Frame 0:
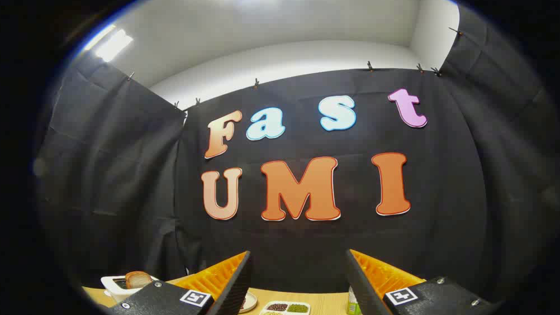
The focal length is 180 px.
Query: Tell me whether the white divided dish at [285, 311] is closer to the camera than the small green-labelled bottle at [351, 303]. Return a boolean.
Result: false
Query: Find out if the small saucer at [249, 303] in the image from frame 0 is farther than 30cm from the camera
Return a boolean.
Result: true
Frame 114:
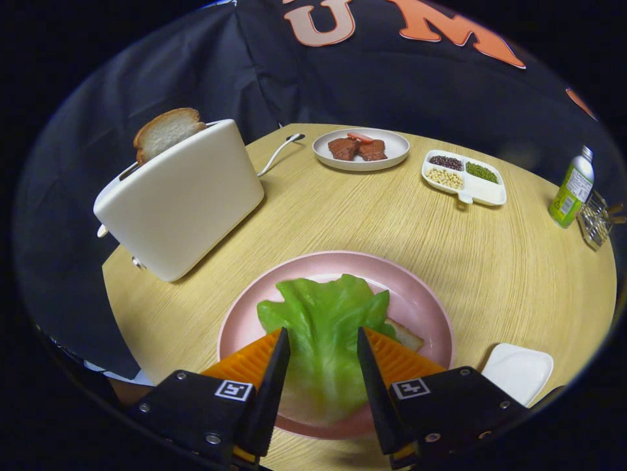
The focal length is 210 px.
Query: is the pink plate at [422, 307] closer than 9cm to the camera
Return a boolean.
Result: false
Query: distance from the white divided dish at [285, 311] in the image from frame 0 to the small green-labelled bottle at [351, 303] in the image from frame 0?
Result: 22.3cm
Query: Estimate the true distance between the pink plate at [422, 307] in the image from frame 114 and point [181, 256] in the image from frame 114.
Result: 27.9cm
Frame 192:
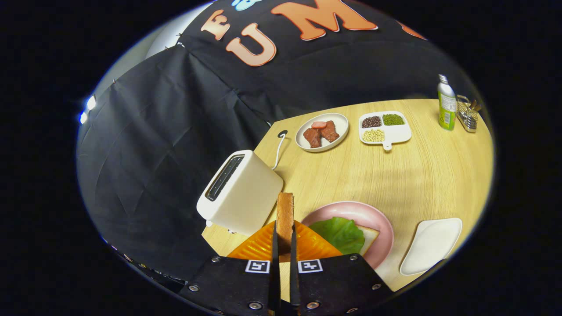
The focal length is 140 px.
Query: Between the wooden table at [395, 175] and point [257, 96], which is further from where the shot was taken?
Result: point [257, 96]
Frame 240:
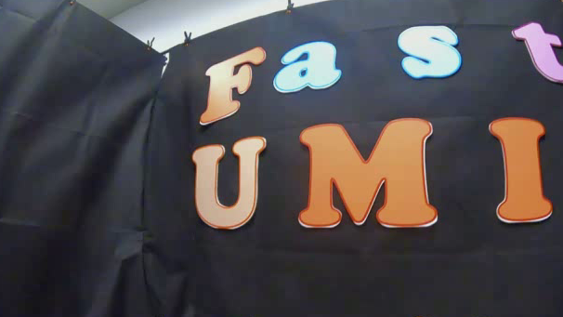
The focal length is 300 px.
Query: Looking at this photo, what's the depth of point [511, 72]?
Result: 72.4cm
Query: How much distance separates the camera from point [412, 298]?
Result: 60.4cm
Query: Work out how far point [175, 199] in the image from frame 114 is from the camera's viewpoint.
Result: 20.2cm
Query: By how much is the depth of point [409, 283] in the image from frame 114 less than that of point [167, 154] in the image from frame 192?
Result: 50.6cm
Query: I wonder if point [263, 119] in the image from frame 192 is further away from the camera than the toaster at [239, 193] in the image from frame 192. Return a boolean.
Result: true
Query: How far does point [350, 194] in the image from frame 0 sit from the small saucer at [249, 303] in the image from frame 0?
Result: 67.0cm
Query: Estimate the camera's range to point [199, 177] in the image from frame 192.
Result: 83.2cm
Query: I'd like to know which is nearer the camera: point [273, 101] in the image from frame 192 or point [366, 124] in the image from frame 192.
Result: point [366, 124] in the image from frame 192
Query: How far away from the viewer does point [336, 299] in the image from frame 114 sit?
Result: 16.1cm
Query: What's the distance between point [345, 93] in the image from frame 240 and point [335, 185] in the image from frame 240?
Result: 33.7cm
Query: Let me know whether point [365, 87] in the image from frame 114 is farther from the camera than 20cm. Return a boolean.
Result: true
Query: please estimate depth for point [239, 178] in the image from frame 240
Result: 96.7cm
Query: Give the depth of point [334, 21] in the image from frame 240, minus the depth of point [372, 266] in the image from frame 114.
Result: 89.4cm
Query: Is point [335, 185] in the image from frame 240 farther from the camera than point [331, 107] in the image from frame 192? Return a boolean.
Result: true
